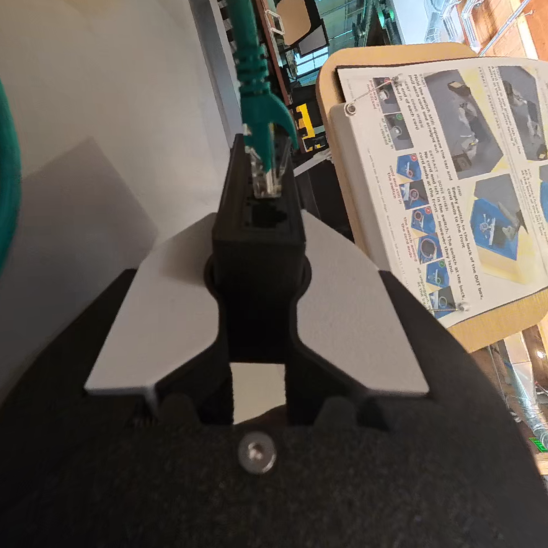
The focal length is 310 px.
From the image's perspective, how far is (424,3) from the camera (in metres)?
4.20

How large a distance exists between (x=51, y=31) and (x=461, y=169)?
376 millimetres

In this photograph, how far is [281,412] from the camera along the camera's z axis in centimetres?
12.0

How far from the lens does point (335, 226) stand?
1.86 metres

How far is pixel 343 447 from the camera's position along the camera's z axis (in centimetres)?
5.4

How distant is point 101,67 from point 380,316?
7.04 inches

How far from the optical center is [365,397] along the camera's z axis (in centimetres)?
6.6

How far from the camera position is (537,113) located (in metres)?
0.40

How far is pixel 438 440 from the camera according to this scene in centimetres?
6.0

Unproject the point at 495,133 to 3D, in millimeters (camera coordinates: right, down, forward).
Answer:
(261, -170, 359)

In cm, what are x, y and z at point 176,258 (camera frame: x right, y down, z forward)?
(-3.1, -0.6, 9.6)

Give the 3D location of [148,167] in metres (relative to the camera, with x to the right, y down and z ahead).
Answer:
(-0.074, -0.064, 0.170)

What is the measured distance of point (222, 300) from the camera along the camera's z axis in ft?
0.28

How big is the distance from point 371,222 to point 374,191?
1.16 inches

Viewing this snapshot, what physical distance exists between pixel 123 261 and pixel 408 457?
0.414 ft

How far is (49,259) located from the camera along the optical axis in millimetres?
101
